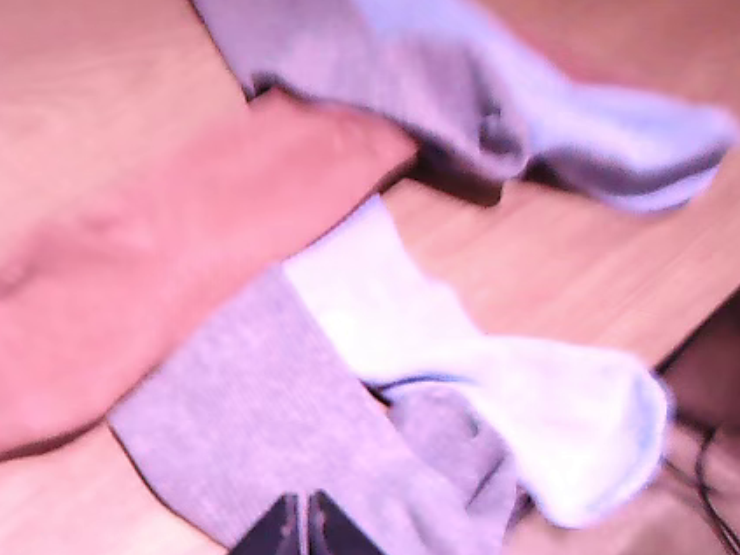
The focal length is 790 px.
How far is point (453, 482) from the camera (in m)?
0.299
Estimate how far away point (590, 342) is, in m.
0.340
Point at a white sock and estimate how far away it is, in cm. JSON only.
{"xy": [581, 414], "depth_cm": 31.9}
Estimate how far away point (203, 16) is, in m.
0.453
